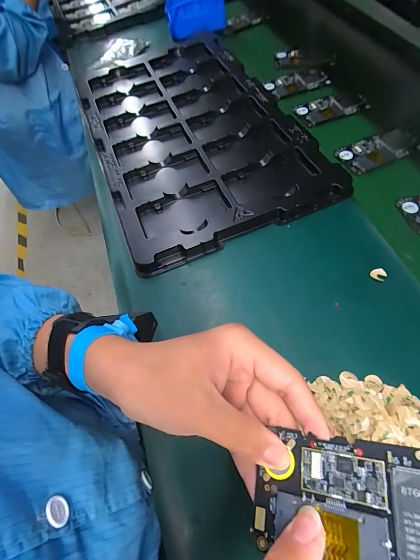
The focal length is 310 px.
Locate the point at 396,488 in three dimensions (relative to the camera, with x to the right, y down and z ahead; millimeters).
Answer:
(96, 108, 160)

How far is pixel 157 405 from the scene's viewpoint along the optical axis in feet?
0.615

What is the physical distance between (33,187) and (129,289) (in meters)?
0.973

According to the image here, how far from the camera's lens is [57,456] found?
0.751 ft

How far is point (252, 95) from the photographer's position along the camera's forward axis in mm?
568

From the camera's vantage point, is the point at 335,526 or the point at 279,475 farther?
the point at 279,475

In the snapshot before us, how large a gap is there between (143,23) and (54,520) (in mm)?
1019

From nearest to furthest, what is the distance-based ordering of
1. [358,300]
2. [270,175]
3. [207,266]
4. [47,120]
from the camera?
[358,300]
[207,266]
[270,175]
[47,120]

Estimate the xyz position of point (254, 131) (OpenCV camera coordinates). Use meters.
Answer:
(0.077, -0.256, 0.531)

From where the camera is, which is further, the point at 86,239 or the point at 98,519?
the point at 86,239

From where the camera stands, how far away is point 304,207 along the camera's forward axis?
1.437ft

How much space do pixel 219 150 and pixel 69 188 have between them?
82.0cm

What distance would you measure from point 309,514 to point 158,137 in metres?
0.579

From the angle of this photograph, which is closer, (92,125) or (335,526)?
(335,526)

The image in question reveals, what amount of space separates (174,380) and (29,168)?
117.2 centimetres

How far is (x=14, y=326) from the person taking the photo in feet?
0.861

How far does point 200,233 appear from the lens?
0.424 meters

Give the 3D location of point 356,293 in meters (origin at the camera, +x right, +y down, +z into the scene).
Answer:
(0.177, 0.016, 0.375)

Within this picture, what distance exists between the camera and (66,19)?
0.872 m

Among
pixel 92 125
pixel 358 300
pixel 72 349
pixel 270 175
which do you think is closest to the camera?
pixel 72 349

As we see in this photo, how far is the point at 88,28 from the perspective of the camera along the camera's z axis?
79.5cm

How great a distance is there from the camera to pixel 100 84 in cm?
67.6

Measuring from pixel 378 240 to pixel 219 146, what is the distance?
0.978 ft
